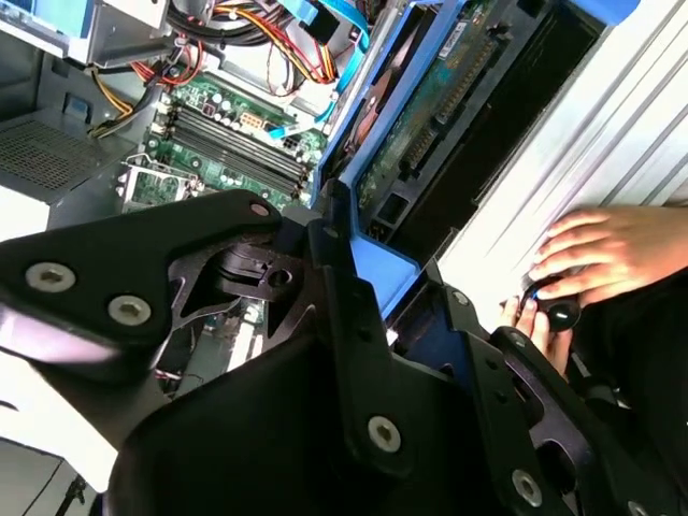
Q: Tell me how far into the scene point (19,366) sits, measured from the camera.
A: 0.062 m.
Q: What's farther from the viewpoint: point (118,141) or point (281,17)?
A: Point (118,141).
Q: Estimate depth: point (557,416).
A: 0.100 m.
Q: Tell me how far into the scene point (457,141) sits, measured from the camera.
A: 0.125 m.
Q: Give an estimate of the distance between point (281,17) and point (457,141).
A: 0.258 m.
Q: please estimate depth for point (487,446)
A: 0.073 m.
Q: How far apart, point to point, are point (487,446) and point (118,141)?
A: 0.442 m.
